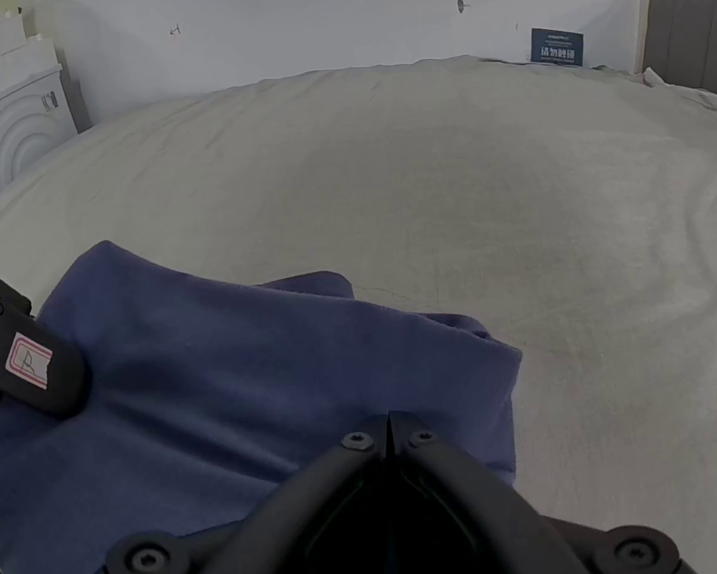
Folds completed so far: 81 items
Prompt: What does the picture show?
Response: A robot gripper is over a blue-purple cloth lying on a large pale fabric-covered surface, with another dark gripper part at the left and a white wall behind.

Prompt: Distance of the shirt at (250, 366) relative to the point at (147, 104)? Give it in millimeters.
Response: 1473

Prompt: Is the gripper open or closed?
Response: The gripper is closed.

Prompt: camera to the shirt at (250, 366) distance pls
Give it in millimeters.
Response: 145

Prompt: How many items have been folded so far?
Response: 81 items have been folded so far.

